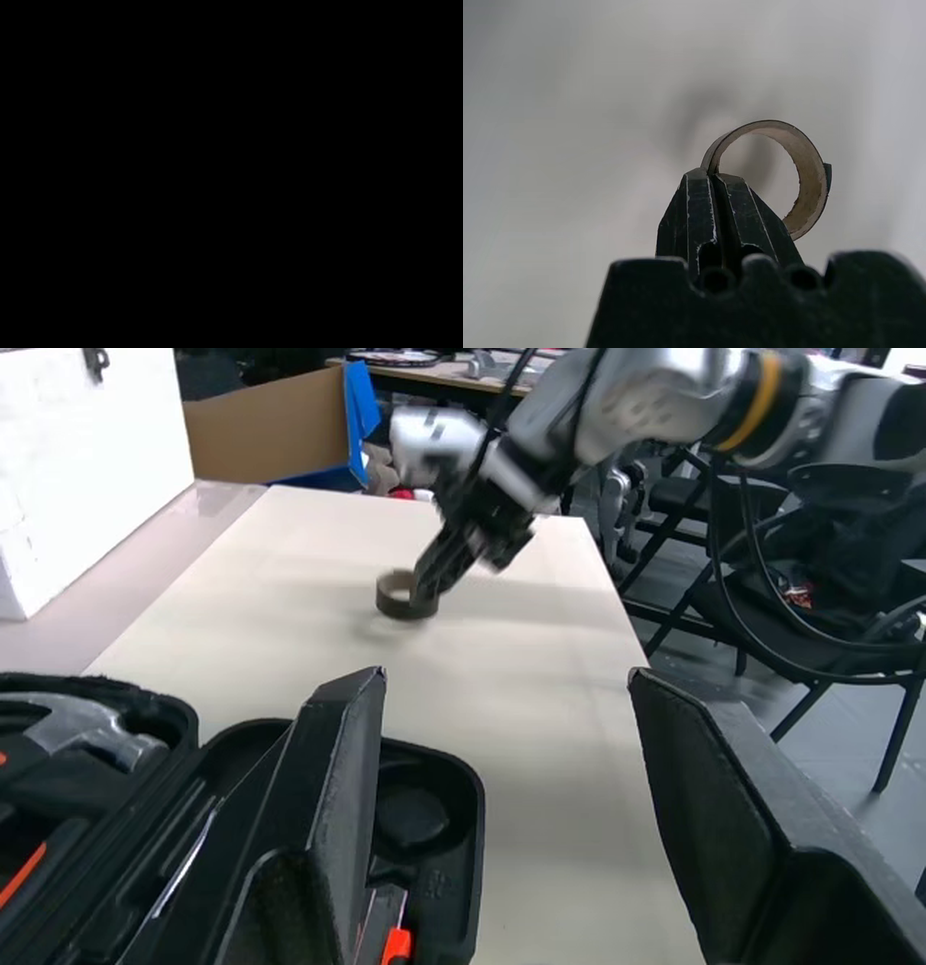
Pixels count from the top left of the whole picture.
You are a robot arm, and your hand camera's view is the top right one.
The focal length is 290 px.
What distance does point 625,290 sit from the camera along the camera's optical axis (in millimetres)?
53

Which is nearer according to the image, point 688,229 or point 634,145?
point 688,229

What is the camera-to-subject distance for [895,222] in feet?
0.461

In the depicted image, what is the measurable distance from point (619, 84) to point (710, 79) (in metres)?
0.043

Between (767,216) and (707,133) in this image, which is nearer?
(767,216)

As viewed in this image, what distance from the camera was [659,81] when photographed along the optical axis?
13.3 cm

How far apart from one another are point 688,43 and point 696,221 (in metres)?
0.101

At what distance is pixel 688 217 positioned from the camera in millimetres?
70

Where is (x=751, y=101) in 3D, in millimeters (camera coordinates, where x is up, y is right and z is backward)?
(35, 29, -137)

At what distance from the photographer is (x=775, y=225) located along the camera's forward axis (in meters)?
0.069

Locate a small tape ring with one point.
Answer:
[791,175]

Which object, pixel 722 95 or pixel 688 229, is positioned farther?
pixel 722 95

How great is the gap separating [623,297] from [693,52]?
118 mm

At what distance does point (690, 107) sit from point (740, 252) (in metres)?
0.087

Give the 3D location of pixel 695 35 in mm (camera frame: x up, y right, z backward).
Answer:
(67, 2, -137)

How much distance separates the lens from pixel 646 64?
132mm

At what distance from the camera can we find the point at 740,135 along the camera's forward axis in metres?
0.129

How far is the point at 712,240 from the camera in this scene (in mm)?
63
